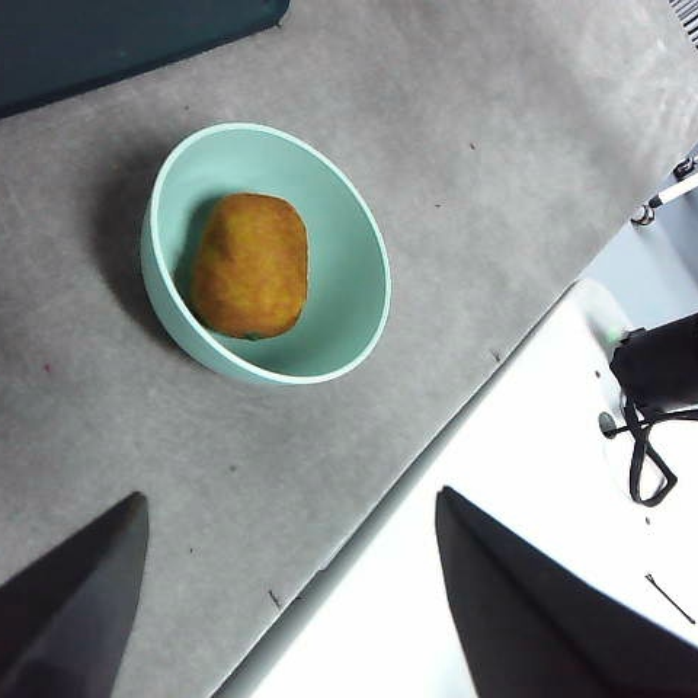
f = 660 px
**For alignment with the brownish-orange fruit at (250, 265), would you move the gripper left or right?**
Left

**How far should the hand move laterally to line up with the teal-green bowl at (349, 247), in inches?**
Right 1.1 inches

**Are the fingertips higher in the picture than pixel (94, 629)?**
Yes

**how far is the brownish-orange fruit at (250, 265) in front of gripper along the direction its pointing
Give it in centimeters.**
18.0 centimeters

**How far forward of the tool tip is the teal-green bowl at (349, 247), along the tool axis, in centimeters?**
22.6 centimeters

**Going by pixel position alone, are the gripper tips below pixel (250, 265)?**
Yes

